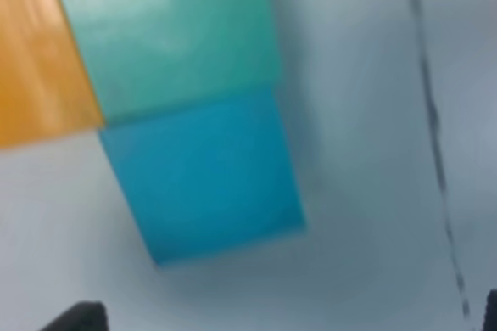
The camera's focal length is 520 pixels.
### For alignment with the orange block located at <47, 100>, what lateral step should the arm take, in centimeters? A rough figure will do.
5 centimeters to the left.

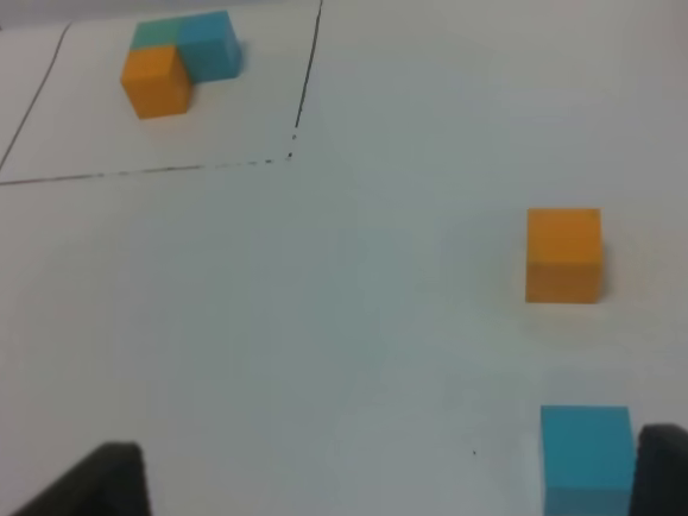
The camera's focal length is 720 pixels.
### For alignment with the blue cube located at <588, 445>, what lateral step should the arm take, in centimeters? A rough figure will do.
10 centimeters to the right.

